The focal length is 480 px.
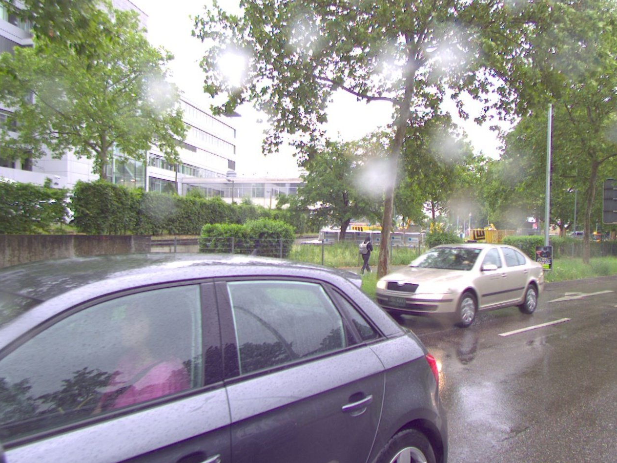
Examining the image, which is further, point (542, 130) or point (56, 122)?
point (56, 122)

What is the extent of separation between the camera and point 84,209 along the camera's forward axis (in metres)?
17.0

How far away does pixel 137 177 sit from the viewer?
6536cm

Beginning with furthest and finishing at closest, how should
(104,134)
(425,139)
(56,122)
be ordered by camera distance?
(104,134) > (56,122) > (425,139)

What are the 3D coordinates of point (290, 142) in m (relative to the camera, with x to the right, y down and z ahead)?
(-0.55, -2.63, 14.91)

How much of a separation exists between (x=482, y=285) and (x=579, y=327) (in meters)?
1.73

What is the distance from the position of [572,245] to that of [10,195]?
42.7m

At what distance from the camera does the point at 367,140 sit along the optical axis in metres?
35.4

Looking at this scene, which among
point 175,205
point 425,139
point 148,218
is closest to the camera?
point 425,139

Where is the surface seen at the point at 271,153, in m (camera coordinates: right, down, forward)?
(-1.12, -2.24, 14.45)

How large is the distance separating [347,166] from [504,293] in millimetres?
24332

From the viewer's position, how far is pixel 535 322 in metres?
9.09

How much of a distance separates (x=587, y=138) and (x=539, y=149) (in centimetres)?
293

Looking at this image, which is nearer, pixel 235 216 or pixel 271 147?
pixel 271 147

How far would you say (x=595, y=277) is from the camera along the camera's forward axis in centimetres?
1927

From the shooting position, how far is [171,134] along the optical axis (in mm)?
31056

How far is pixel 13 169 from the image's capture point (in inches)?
1741

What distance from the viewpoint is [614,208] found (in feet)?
98.3

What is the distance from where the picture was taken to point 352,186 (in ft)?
112

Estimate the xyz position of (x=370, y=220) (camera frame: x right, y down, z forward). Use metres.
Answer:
(4.12, -0.75, 32.48)

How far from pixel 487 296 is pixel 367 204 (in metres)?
23.4

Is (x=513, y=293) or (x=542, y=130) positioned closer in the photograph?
(x=513, y=293)

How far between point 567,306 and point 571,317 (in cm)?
198
